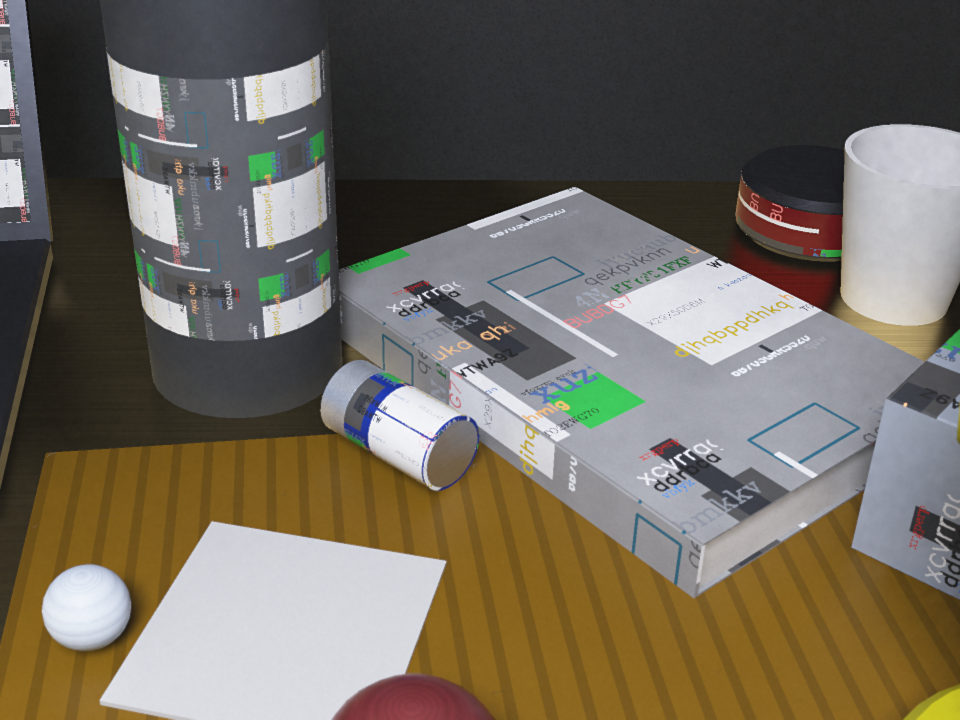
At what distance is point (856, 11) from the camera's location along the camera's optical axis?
889 millimetres

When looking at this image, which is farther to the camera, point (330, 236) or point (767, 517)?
point (330, 236)

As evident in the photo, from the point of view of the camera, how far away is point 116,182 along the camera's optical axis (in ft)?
2.51

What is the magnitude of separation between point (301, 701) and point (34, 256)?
13.14 inches

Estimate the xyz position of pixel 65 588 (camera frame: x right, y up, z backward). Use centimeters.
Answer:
(-13.9, -7.7, -43.2)

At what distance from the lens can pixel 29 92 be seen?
2.175 feet

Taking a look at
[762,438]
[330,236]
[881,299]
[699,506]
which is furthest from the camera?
[881,299]

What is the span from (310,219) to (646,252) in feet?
0.63

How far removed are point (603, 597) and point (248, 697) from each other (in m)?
0.13

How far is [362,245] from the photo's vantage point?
0.70 meters

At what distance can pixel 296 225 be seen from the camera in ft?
1.73

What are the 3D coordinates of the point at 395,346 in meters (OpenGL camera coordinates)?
(-0.038, 0.006, -0.583)

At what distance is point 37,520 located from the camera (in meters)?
0.50

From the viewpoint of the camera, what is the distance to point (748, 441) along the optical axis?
514mm

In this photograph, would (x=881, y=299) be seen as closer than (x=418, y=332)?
No

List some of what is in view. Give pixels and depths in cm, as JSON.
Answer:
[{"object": "tile", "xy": [275, 628], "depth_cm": 45.4}, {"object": "ball", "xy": [86, 607], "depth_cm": 42.9}]

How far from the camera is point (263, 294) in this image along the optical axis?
1.755 ft

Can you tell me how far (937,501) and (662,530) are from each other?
0.10 metres
